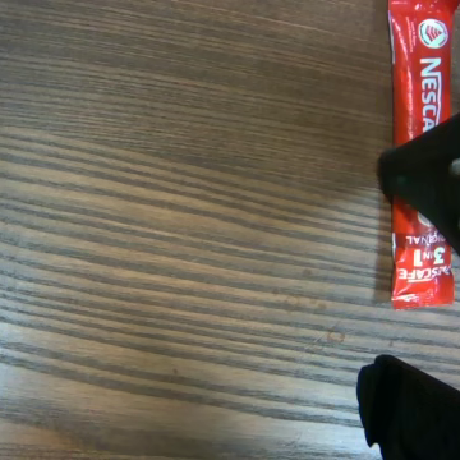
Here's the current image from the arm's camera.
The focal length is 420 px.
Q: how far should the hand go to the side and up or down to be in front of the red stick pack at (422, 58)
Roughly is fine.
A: Translate 0.12 m right and 0.06 m up.
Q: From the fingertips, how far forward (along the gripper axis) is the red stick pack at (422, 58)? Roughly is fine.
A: Roughly 0.14 m.
